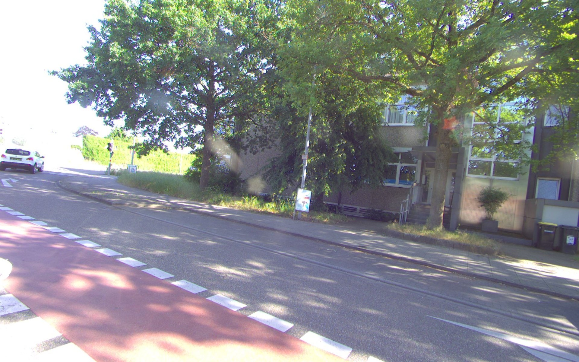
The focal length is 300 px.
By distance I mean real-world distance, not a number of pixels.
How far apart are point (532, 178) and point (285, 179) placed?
43.3 feet

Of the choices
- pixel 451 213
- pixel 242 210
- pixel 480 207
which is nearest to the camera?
pixel 242 210

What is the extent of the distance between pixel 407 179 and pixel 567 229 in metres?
10.6

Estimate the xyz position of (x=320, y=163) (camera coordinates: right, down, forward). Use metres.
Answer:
(1.42, -1.18, 14.23)

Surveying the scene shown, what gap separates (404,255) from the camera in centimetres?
790

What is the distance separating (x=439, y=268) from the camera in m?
7.13

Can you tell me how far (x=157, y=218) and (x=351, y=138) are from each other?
417 inches

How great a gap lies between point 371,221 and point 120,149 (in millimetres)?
66245

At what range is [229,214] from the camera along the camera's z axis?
11701 millimetres

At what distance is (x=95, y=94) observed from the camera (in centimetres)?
1324

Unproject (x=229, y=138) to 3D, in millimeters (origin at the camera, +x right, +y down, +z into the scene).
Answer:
(-4475, -3589, 21788)

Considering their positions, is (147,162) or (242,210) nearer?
(242,210)

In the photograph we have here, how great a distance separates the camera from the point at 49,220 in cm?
716

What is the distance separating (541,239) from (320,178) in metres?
9.23

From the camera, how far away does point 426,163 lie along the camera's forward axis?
18.6m

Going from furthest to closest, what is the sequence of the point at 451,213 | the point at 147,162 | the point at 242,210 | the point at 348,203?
1. the point at 147,162
2. the point at 348,203
3. the point at 451,213
4. the point at 242,210

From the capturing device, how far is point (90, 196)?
1216 cm

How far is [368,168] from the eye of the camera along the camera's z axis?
49.7 ft

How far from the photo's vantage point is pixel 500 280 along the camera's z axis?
21.5 ft

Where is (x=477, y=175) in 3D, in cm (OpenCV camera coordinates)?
(1134, -82, 1807)

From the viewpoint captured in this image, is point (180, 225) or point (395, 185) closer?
point (180, 225)

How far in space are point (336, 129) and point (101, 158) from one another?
205 feet

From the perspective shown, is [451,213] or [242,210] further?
[451,213]
